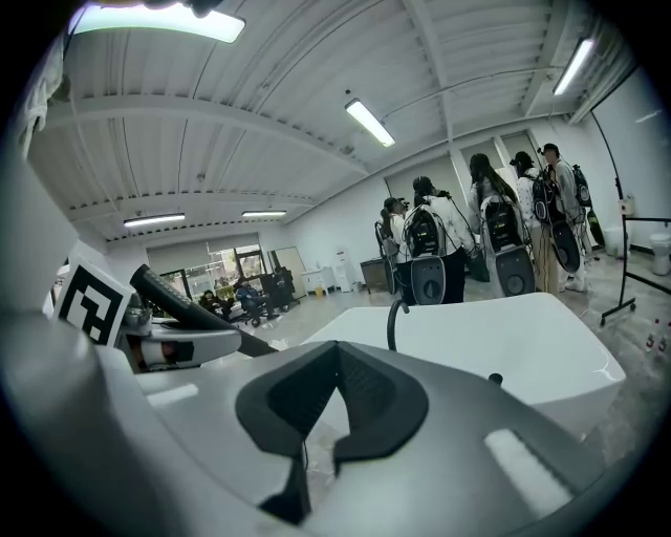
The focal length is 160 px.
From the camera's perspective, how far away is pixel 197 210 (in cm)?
274.7

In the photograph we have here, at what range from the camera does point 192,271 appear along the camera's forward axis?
11.571 feet

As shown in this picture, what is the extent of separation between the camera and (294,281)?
495.8 centimetres

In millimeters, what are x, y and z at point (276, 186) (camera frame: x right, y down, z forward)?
(-1337, -1709, 3040)

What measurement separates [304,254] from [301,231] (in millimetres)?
765

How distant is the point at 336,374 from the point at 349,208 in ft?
13.485

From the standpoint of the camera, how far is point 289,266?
197.81 inches

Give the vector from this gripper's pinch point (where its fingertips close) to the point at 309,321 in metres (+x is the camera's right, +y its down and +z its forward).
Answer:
(-0.538, 0.966, 2.723)

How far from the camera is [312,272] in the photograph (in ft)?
15.337

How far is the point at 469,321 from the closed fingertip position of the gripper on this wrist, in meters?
0.922

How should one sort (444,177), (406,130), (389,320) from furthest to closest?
(444,177) > (406,130) > (389,320)

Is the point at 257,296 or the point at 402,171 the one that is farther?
the point at 257,296

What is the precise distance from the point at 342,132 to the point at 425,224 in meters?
1.988

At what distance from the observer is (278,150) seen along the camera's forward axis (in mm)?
2008

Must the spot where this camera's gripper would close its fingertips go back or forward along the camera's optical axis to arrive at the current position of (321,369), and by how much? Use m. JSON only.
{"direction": "back", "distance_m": 0.019}

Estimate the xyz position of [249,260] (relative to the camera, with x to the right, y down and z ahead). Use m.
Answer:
(-2.930, -0.192, 4.758)

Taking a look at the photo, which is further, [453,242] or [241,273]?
[241,273]

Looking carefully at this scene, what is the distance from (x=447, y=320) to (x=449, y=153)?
3479mm

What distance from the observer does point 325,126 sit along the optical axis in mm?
1782

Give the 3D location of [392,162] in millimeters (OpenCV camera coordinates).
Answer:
(1128, -2210, 2916)

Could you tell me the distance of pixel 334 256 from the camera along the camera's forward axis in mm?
4462

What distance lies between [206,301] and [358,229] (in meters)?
4.211

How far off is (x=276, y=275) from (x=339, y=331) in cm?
358.3

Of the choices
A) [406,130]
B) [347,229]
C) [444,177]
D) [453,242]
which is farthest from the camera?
[347,229]

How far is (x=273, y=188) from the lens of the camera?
3096 millimetres

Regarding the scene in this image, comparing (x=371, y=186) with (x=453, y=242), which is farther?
(x=371, y=186)

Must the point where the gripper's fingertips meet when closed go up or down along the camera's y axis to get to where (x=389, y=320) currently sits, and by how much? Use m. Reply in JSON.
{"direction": "down", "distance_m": 0.105}
